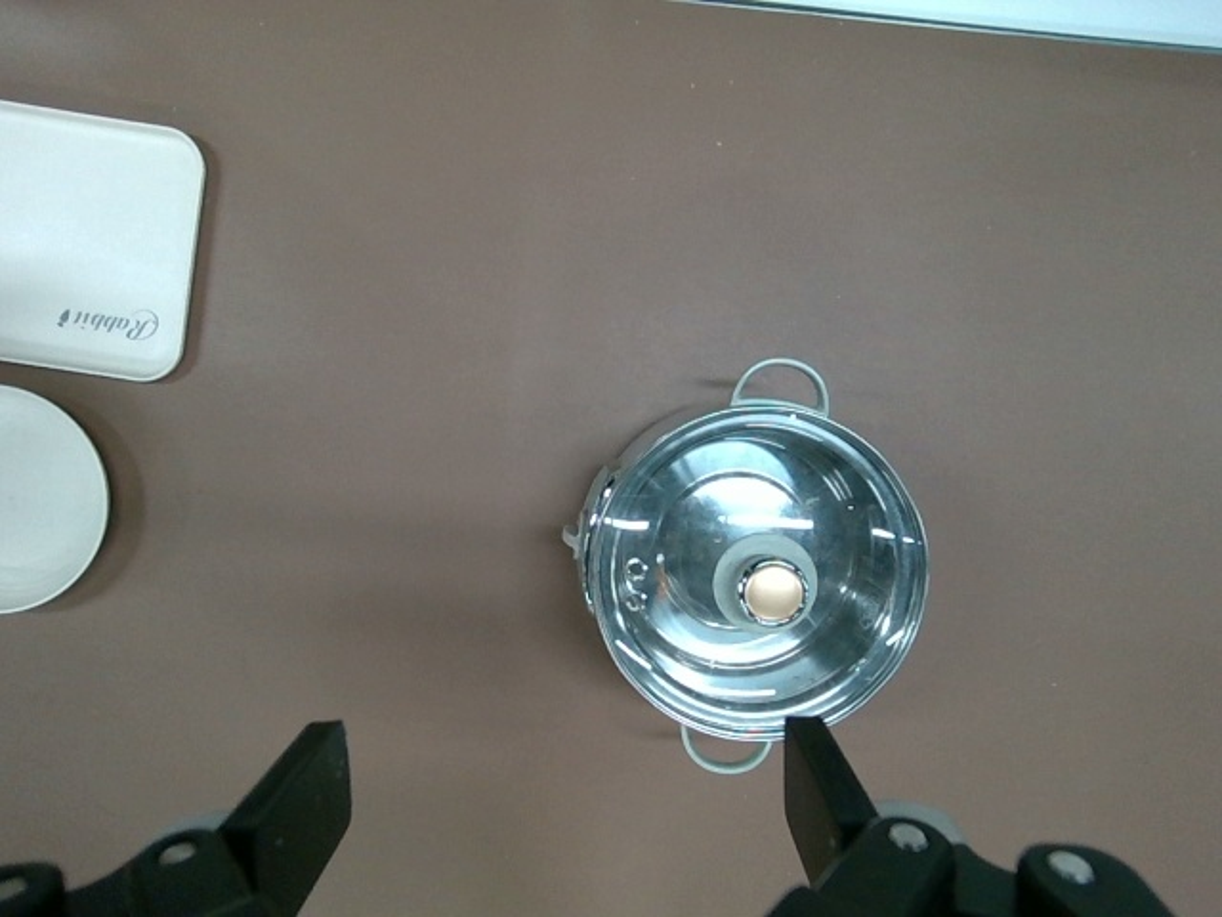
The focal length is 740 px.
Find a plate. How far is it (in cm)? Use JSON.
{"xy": [39, 497], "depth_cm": 64.8}
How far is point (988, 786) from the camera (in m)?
0.67
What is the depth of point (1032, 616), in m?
0.67
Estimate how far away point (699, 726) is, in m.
0.53
